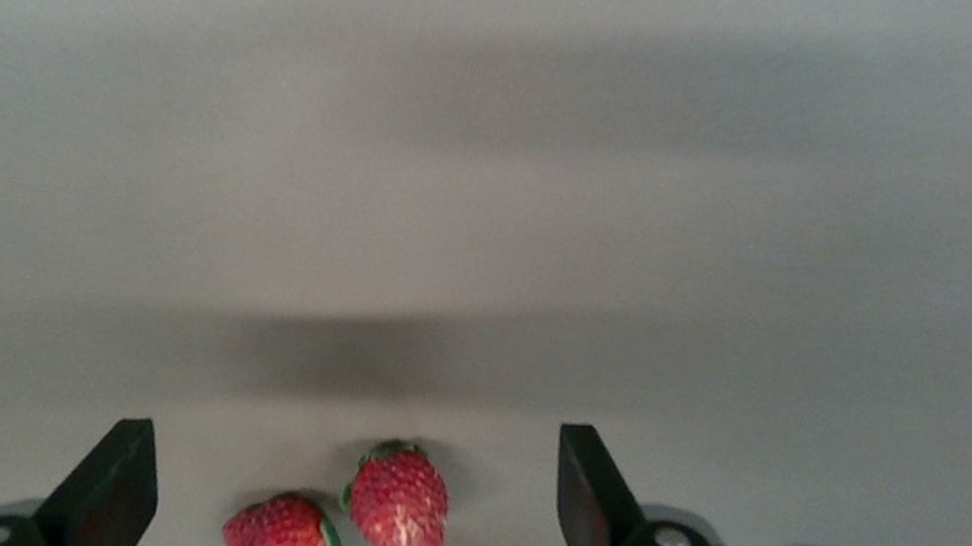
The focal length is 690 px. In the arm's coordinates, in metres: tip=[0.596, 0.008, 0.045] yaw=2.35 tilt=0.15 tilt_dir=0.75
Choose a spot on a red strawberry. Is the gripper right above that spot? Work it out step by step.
Red strawberry: at (284, 545)
Going straight down, the gripper lands at: (372, 338)
Gap right in the picture: about -0.029 m
Gap up in the picture: about -0.063 m
Picture right, in the arm's axes = (cos(yaw), sin(yaw)) = (cos(2.35), sin(2.35)) = (-0.703, 0.711)
Picture up, in the arm's axes = (-sin(yaw), cos(yaw)) = (-0.711, -0.703)
Move = gap right * picture right + gap up * picture up = -0.029 * (-0.703, 0.711) + (-0.063) * (-0.711, -0.703) = (0.065, 0.024) m
Target = tip + move = (0.596, 0.008) + (0.065, 0.024) = (0.661, 0.032) m
Length of the move = sqrt(0.065^2 + 0.024^2) = 0.069 m
Lined up (within 0.02 m)? 0.069 >= 0.02, so no
